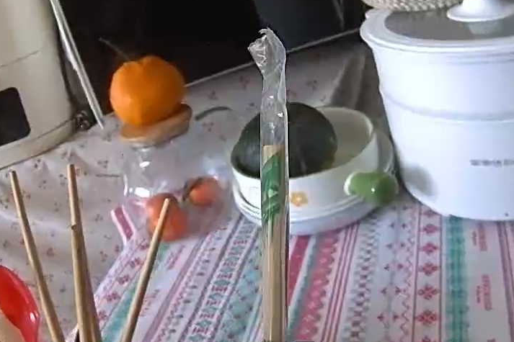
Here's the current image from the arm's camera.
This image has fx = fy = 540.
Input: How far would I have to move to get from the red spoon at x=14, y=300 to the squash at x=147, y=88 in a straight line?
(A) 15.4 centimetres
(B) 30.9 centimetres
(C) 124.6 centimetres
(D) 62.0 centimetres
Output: B
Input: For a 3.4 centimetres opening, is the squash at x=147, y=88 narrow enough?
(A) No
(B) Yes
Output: A
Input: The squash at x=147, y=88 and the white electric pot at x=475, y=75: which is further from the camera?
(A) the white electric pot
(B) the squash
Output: B
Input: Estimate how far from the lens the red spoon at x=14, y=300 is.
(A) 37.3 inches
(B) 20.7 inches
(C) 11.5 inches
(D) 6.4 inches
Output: C
